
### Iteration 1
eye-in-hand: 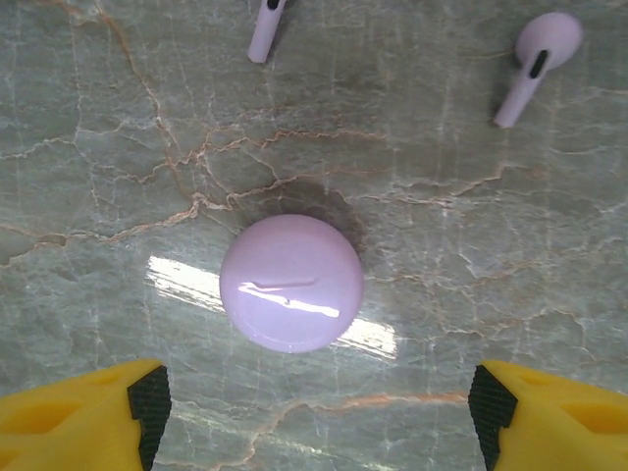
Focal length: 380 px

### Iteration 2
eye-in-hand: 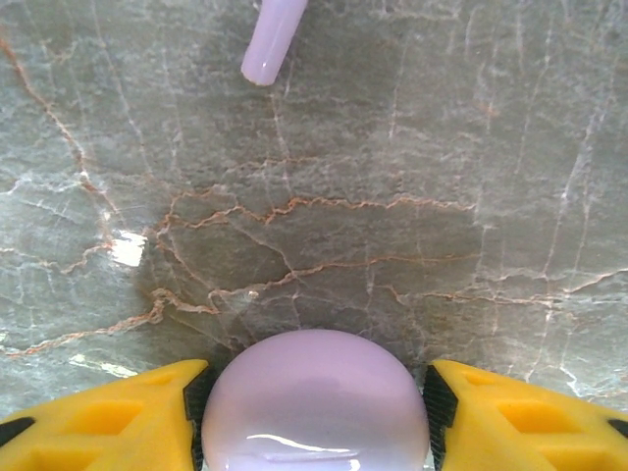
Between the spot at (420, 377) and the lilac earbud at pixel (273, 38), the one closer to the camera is the lilac earbud at pixel (273, 38).
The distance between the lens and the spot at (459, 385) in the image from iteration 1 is 158 mm.

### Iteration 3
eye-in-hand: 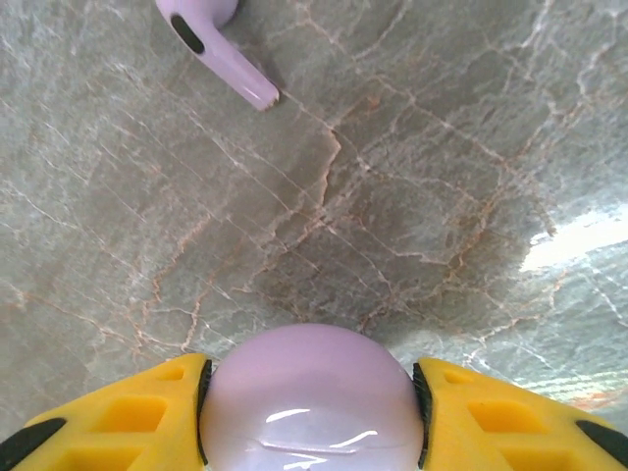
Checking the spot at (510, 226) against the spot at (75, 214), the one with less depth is the spot at (510, 226).
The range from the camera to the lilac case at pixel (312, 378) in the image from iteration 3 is 76 mm.
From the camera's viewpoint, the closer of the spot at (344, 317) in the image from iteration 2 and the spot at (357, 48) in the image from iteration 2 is the spot at (357, 48) in the image from iteration 2.
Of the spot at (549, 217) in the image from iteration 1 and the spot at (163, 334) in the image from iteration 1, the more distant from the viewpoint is the spot at (163, 334) in the image from iteration 1.
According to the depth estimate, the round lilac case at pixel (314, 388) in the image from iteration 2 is 77 mm from the camera.
